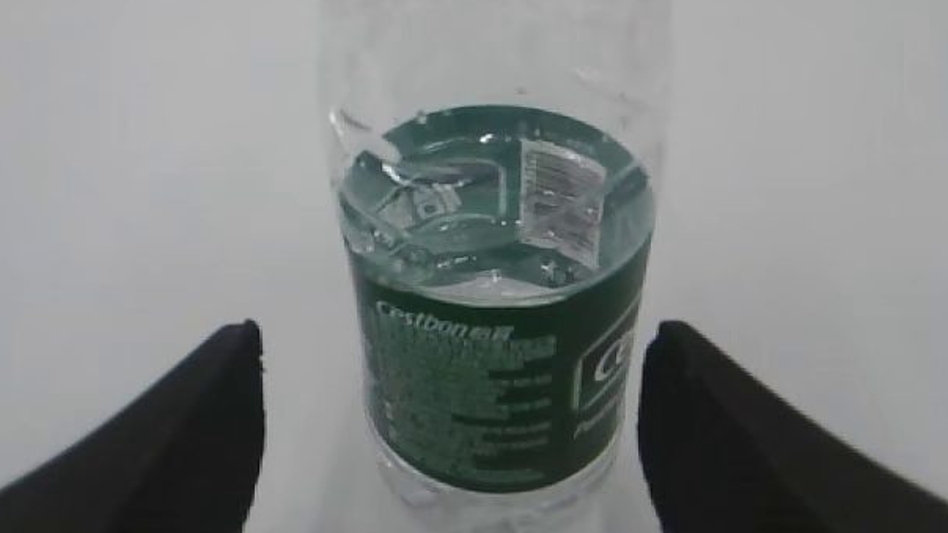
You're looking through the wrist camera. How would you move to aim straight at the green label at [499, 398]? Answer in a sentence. To face the green label at [499, 398] head-on, the hand should translate 0.9 centimetres right and 1.7 centimetres down.
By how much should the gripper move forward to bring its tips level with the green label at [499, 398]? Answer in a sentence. In the gripper's forward direction, the gap from the tips to the green label at [499, 398] measures 0.9 centimetres.
